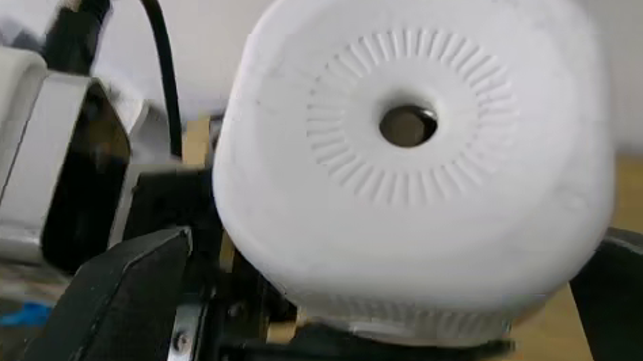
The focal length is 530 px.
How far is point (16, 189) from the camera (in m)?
0.101
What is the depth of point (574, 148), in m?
0.071
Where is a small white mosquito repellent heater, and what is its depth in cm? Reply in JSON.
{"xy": [414, 168], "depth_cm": 7.4}
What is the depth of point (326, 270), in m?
0.073
